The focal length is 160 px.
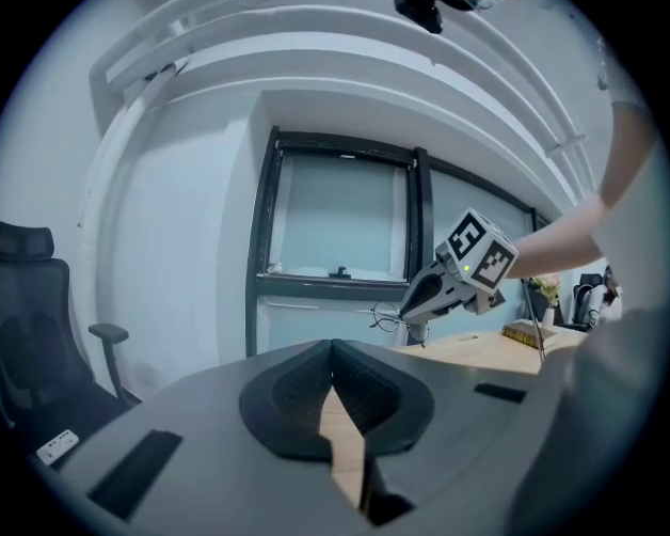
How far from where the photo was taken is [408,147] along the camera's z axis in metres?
0.834

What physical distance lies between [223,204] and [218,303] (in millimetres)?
342

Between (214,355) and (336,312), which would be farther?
(336,312)

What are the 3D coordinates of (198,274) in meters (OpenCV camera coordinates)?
(-0.465, 0.025, 0.452)

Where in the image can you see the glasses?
(386,317)

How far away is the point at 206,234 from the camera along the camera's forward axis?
45.4 cm

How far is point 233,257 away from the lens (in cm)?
56.9

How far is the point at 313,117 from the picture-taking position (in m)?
0.665

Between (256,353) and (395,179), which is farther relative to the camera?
(395,179)

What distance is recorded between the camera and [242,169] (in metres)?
0.529

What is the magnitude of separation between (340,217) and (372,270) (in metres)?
0.346

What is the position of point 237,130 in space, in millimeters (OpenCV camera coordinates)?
(-382, -542, 457)

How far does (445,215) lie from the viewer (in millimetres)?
934

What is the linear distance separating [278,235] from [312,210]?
224 millimetres

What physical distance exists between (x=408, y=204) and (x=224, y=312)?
1.070m

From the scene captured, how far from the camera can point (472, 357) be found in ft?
1.248

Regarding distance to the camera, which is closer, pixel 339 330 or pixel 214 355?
pixel 214 355

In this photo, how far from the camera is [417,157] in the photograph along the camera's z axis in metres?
0.815
